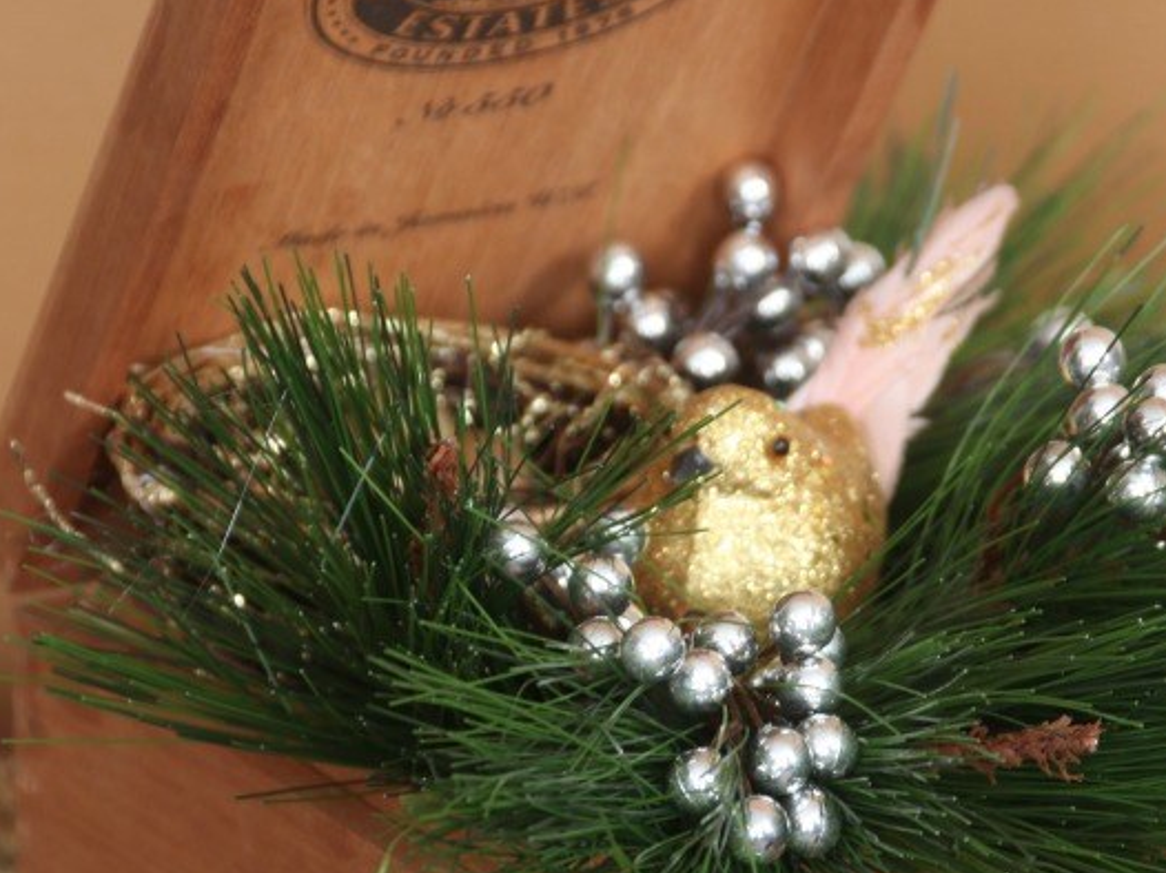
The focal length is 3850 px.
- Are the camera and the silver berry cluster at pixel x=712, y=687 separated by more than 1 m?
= no
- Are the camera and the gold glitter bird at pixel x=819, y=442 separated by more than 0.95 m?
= no
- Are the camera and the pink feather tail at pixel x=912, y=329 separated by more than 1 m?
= no
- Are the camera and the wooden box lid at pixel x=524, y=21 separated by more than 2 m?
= no
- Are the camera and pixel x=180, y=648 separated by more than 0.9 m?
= no
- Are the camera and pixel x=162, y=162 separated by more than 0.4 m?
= yes
